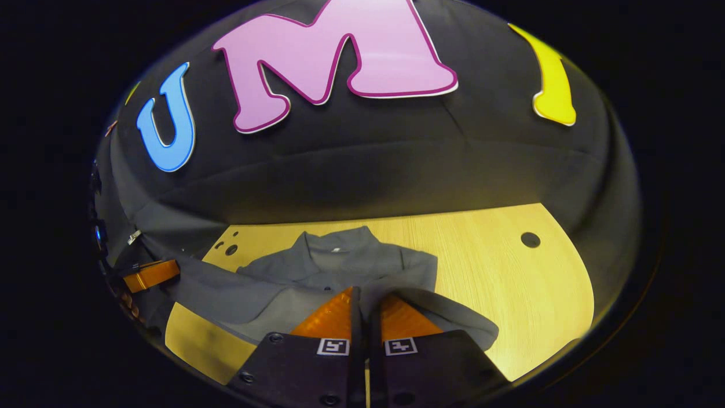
For the point at 314,174 and the point at 267,120, which is farther from the camera?
the point at 314,174
Check which of the point at 505,295 and the point at 481,230 is farther from the camera.
the point at 481,230
What distance is there between the garment at 336,262 and the point at 481,230? Say it as you would aloud.
thirty-four centimetres
How far back from the lens is the garment at 336,262? Say it as you would aloud.
thirty-seven centimetres
Looking at this photo, what's the depth of the point at 500,232? Say it as you would aloud.
thirty-five centimetres
How far away does the point at 253,186 sit from the point where this was shot? Say it as you would aloud.
thirty-nine centimetres
How far are the point at 267,120 and the point at 253,186 from each other? Say it as you would aloud.
twenty centimetres
